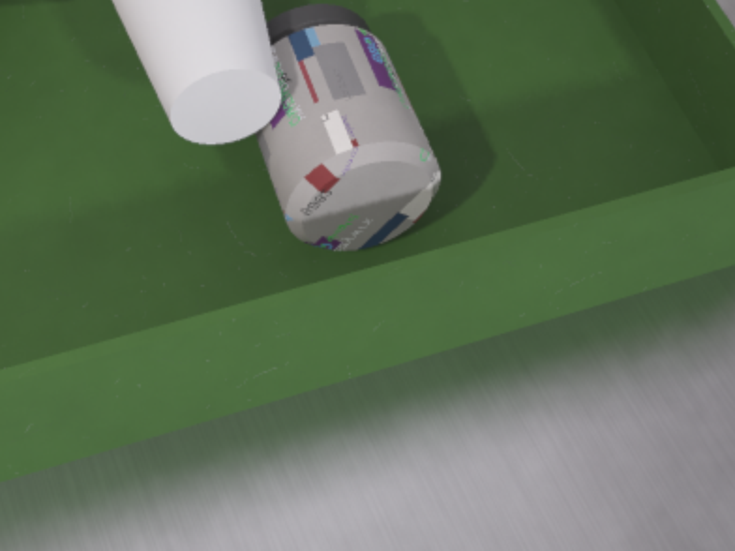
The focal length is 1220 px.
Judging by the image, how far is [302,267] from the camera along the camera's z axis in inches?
23.26

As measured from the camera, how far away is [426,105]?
0.65 meters

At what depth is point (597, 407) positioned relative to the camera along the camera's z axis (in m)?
0.55

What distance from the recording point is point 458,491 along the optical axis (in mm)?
526

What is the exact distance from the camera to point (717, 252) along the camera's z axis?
0.57m

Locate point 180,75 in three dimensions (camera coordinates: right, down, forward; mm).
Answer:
(-80, -86, 529)

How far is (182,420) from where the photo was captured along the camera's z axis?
0.54 metres

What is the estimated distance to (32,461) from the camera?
1.739ft

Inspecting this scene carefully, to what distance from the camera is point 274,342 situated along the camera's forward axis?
0.51 m

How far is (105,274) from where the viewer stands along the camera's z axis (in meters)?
0.59
